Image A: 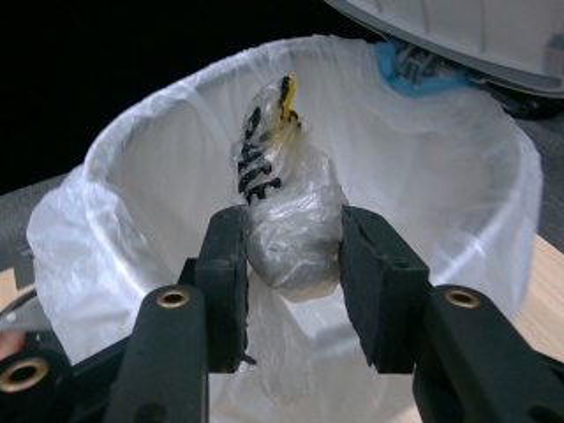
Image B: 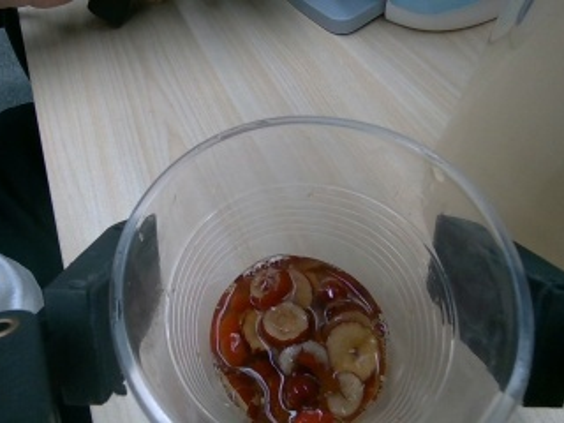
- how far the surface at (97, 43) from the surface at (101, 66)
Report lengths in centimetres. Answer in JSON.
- {"value_cm": 2.5}
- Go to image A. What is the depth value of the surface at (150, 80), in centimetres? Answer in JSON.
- {"value_cm": 109.4}
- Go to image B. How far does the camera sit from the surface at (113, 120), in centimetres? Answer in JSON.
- {"value_cm": 21.1}
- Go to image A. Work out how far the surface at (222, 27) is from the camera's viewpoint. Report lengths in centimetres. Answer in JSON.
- {"value_cm": 105.5}
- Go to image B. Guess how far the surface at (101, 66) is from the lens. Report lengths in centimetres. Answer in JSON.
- {"value_cm": 23.5}
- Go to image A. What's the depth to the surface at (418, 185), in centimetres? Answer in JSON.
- {"value_cm": 26.3}
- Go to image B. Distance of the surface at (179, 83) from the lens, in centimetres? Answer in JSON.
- {"value_cm": 22.6}
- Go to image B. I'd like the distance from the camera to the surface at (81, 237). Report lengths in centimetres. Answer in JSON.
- {"value_cm": 17.4}
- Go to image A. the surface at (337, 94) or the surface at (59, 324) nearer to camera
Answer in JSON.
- {"value": "surface at (59, 324)"}
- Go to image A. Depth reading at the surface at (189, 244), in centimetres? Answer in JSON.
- {"value_cm": 30.3}
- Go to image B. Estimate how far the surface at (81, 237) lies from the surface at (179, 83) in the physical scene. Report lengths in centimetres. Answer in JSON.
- {"value_cm": 10.8}
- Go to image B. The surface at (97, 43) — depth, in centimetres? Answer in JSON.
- {"value_cm": 24.7}
